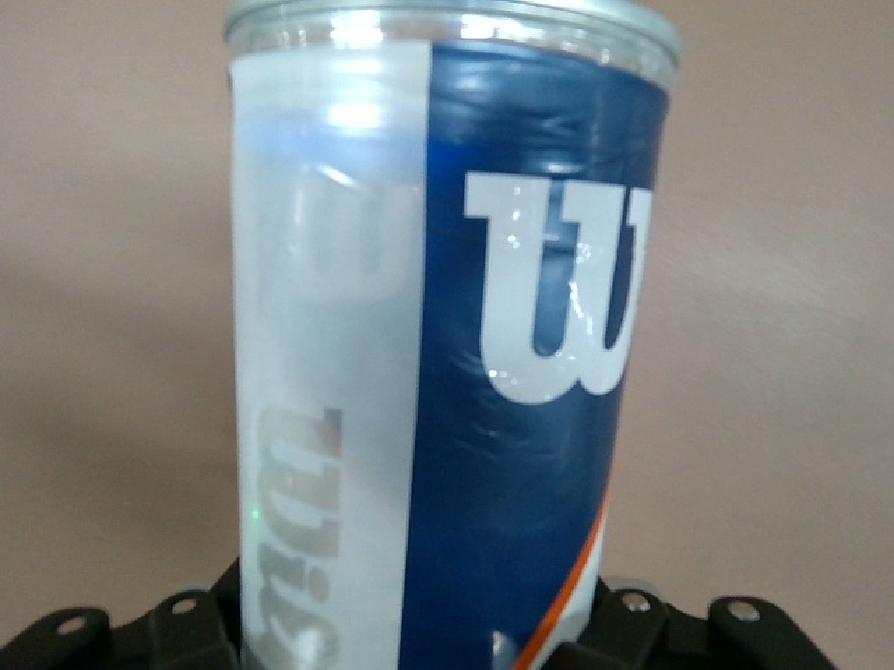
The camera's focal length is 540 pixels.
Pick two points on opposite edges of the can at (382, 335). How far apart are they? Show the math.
Real size ≈ 6.7 cm
Edge pixels: (236, 335), (630, 335)
Size in the image = 630 - 236 = 394 px
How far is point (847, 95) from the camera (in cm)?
32.2
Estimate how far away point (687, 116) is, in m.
0.335
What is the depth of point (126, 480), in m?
0.426
